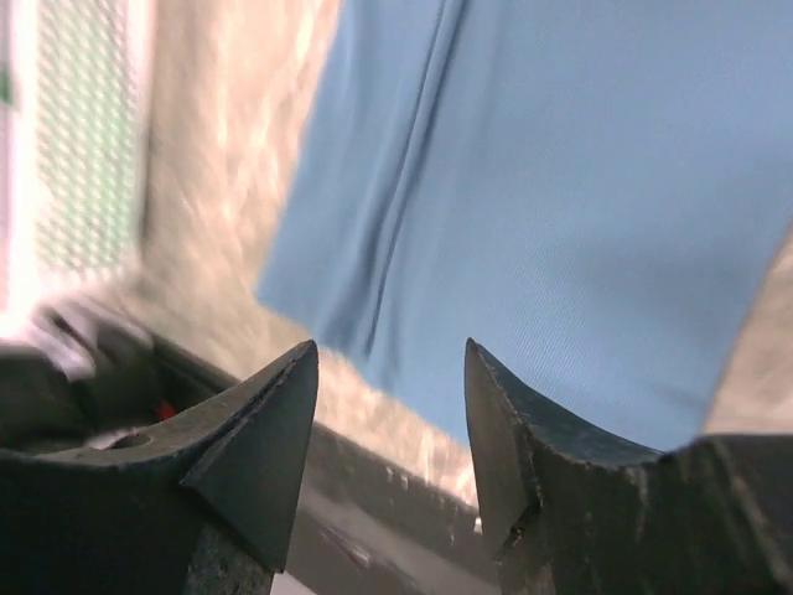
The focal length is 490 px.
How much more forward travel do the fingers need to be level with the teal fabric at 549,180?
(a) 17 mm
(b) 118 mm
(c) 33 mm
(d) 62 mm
(b) 118 mm
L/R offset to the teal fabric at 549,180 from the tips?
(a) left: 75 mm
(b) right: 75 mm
(b) right: 75 mm
